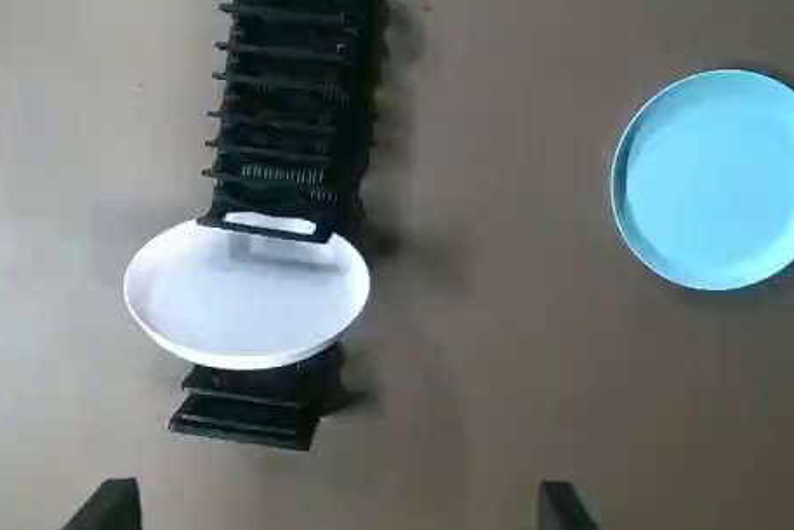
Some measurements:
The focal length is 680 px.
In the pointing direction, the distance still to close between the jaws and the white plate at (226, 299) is 14.4 in.
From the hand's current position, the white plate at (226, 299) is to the left.
